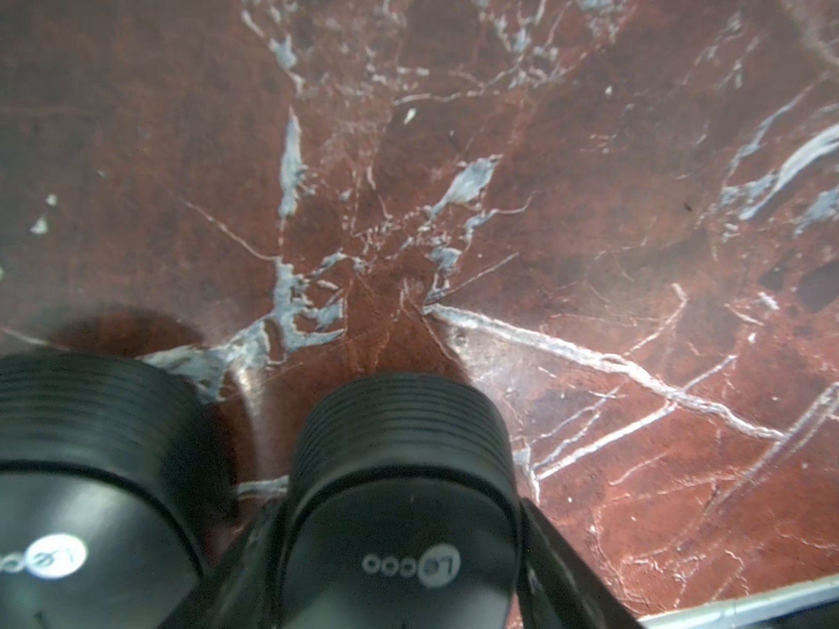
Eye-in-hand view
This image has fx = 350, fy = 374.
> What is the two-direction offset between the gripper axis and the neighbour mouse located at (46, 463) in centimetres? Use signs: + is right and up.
(-6.6, 3.4)
